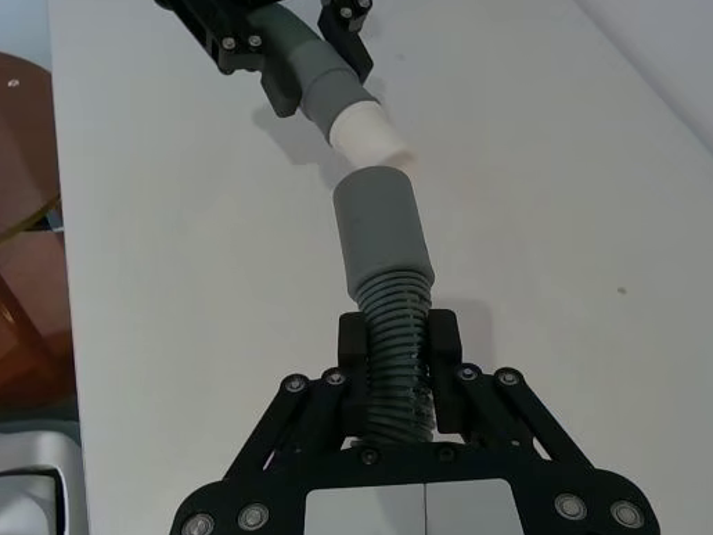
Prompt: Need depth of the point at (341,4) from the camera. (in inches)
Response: About 9 inches.

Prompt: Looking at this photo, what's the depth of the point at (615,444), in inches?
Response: Looks like 12 inches.

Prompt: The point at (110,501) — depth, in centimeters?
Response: 28 centimeters from the camera.

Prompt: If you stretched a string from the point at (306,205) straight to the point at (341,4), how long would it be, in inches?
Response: Somewhere around 6 inches.

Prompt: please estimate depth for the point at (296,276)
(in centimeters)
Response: That's 35 centimeters.

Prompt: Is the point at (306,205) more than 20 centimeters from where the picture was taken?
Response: Yes

